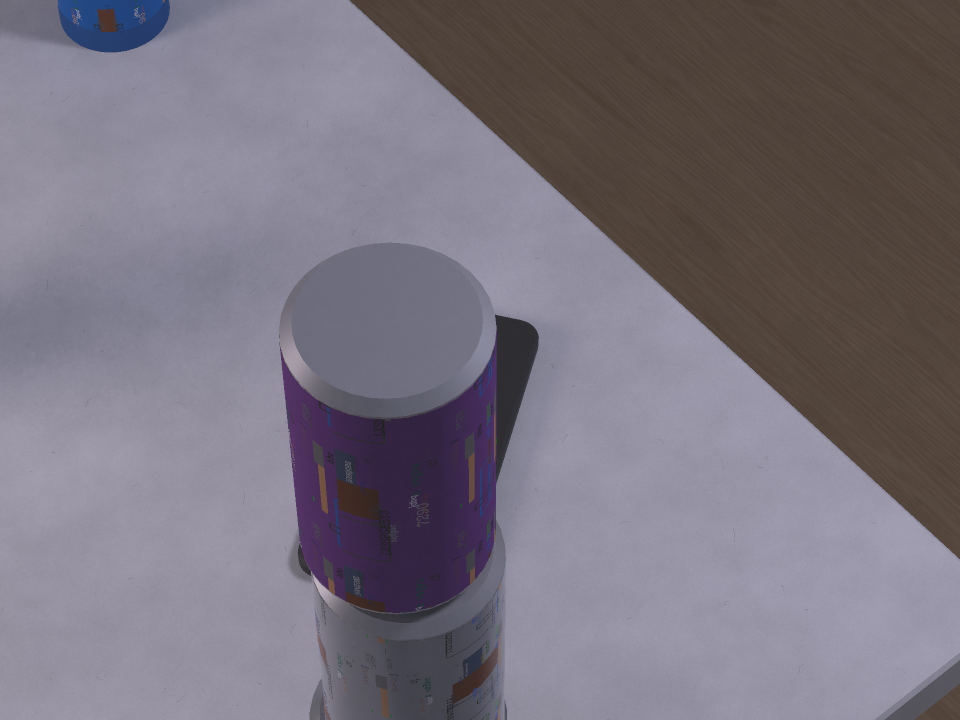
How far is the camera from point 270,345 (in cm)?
127.9

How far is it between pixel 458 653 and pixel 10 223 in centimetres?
46.4

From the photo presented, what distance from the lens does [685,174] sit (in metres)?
2.496

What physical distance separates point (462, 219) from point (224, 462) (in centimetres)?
17.3

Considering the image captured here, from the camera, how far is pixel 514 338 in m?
1.270

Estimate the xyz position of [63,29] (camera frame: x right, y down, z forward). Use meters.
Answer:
(-0.207, -0.164, 1.393)

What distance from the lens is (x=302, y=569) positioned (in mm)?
1207

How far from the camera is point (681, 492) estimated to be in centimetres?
123.1

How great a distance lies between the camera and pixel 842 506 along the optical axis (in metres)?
1.227

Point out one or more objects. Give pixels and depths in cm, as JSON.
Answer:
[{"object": "can", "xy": [392, 425], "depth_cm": 83.3}]

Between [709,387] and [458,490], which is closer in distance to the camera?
[458,490]

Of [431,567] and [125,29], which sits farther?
[125,29]

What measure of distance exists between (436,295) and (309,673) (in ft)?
1.200

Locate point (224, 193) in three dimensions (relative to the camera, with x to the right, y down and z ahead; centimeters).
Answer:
(-12.2, -7.9, 133.1)

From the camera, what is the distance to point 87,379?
126.8 centimetres

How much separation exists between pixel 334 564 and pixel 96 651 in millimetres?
305

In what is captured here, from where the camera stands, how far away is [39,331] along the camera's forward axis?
1.284 meters

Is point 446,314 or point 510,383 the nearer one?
point 446,314
